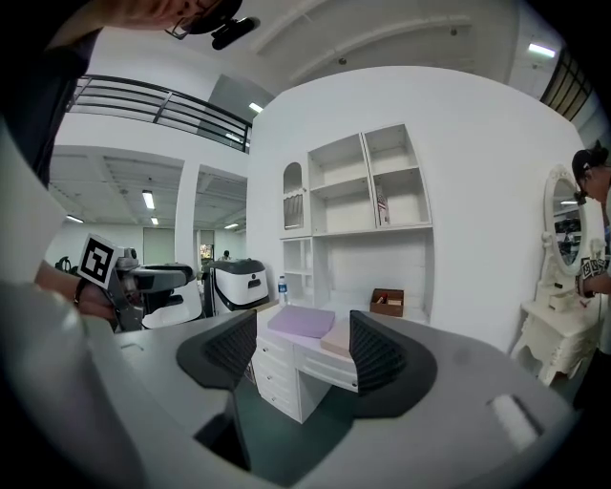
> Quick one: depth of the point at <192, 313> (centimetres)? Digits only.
87.9
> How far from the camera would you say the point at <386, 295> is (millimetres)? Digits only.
799
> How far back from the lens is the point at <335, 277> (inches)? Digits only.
45.1
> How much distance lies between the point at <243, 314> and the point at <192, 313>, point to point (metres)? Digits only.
1.263
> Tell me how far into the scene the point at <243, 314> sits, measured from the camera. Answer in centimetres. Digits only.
8.3
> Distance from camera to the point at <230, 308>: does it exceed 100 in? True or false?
false
